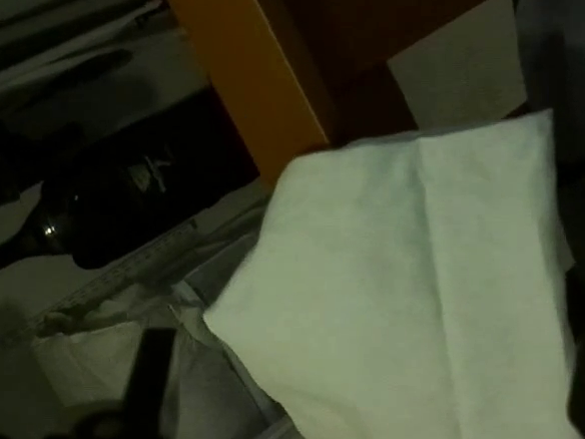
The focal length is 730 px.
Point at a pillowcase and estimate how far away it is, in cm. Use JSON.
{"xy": [418, 281], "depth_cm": 30.1}
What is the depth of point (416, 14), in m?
0.361
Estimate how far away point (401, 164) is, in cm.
29.6
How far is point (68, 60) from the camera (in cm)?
153.2
